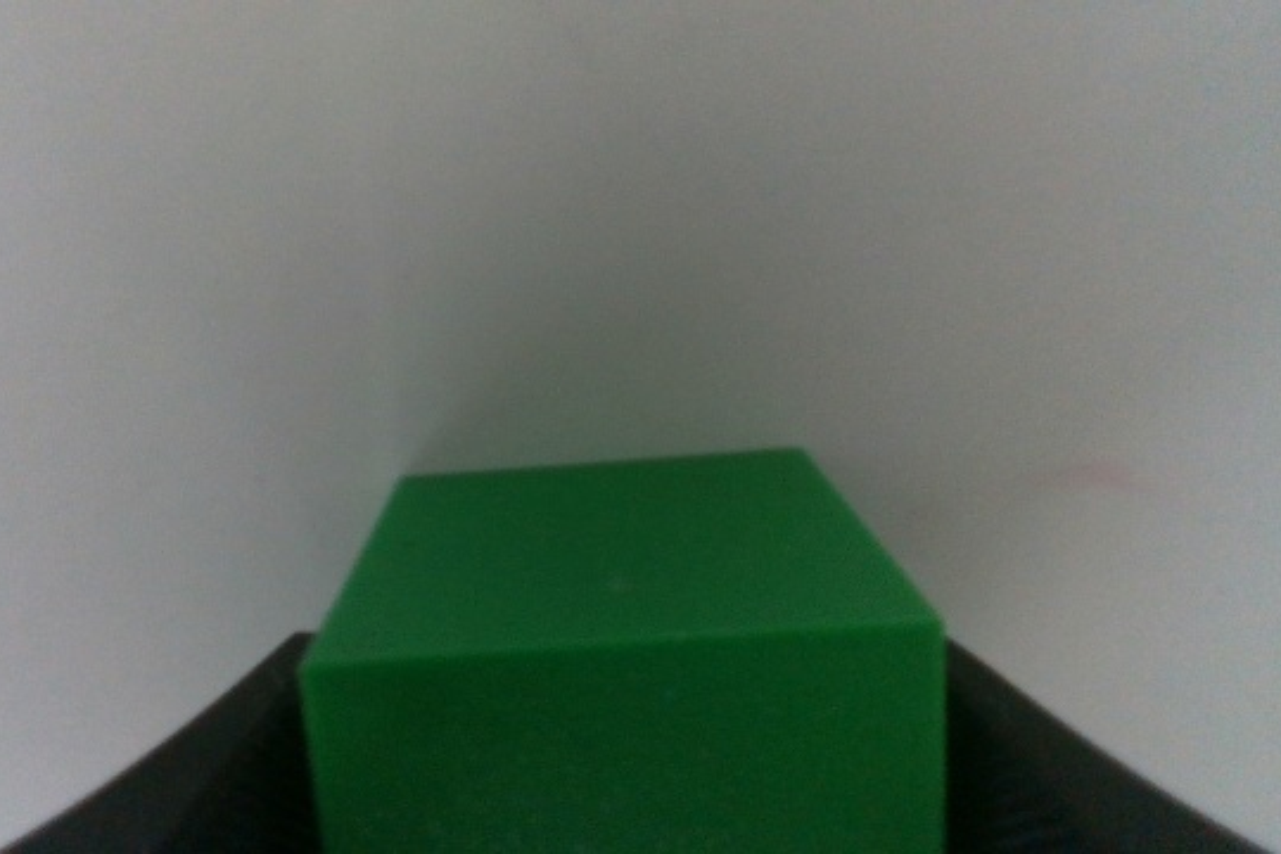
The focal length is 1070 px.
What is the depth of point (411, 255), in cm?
12.8
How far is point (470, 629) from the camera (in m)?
0.092
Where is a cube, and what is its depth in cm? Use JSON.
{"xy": [625, 663], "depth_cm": 8.9}
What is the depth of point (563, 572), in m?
0.103
